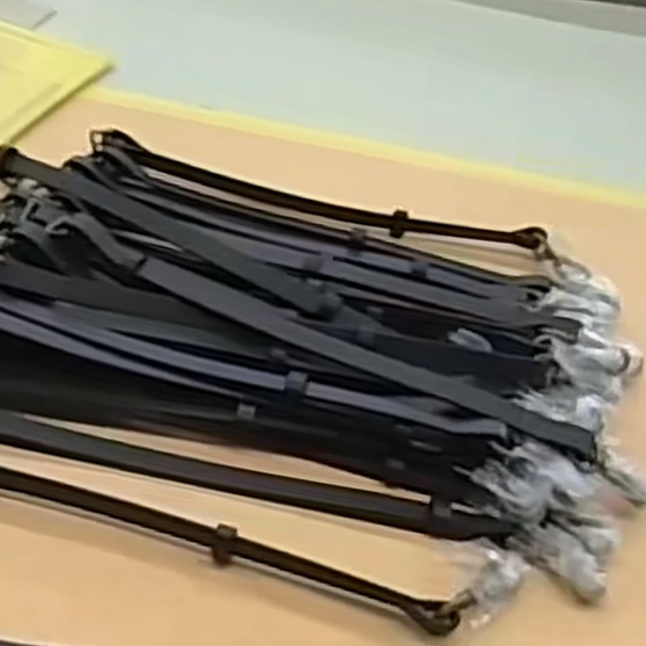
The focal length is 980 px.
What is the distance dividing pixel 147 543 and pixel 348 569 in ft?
0.324

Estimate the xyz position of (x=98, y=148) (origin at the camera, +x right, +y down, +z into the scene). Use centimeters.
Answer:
(-16.7, -12.9, 71.5)

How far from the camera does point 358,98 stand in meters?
1.113

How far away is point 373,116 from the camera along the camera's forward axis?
111.0cm

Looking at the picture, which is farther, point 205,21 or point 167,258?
point 205,21

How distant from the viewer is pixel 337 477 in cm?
53.6

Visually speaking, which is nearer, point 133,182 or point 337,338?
point 337,338

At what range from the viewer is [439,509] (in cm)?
51.3

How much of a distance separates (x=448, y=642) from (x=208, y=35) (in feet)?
2.602

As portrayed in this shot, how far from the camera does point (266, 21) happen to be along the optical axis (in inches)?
43.33

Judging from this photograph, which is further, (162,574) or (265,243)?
(265,243)

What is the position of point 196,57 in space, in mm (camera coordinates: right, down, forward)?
(-141, -295, 1068)

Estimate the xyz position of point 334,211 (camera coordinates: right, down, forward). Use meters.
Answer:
(0.008, -0.084, 0.727)

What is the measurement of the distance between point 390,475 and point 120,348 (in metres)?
0.169

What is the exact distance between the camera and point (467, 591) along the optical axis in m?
0.470

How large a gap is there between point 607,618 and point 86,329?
1.039 ft

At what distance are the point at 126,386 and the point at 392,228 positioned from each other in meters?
0.255

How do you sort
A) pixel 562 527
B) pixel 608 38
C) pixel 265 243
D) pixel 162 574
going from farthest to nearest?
pixel 608 38
pixel 265 243
pixel 562 527
pixel 162 574

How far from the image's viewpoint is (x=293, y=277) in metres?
0.618

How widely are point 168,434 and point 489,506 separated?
0.176 metres

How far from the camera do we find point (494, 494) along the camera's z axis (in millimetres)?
515

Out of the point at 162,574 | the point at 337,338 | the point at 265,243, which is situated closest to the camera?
the point at 162,574

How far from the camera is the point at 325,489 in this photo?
53.5 centimetres
